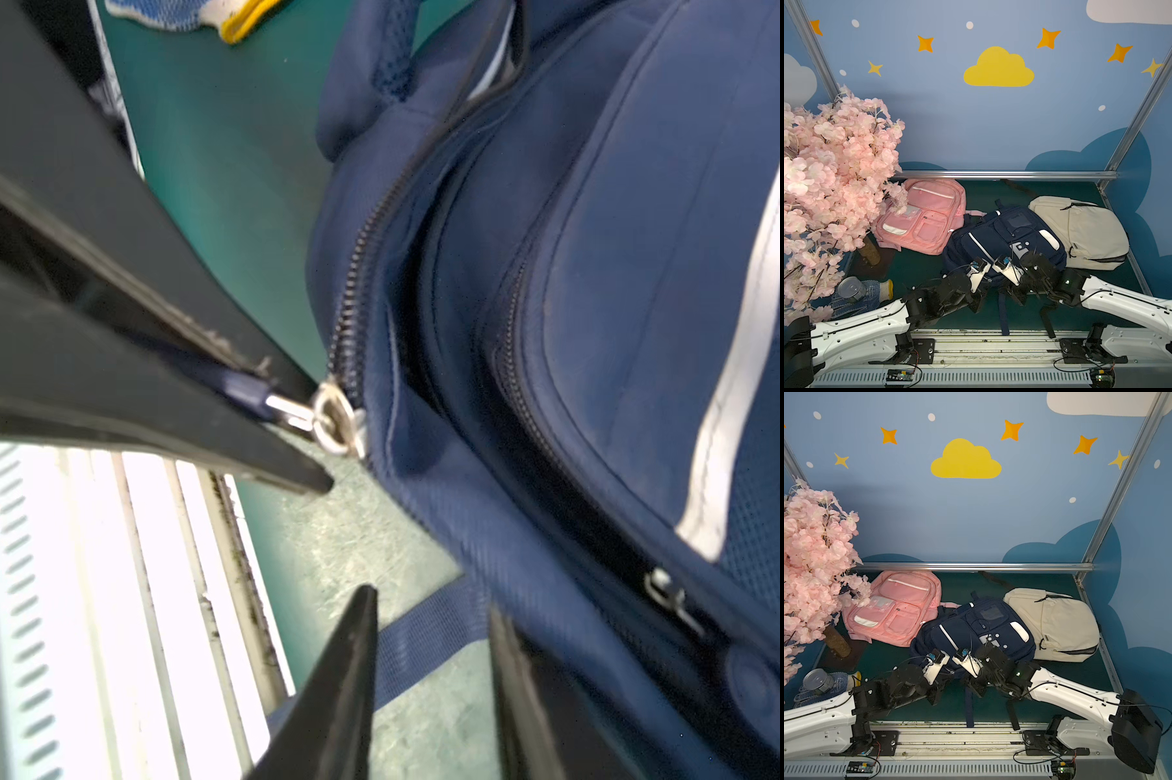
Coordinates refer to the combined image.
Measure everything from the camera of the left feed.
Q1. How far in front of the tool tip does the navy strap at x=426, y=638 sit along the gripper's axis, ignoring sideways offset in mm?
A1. 67 millimeters

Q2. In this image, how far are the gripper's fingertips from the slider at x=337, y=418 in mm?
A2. 52 millimeters

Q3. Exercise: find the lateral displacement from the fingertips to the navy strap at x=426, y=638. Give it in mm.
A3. 5 millimeters to the left

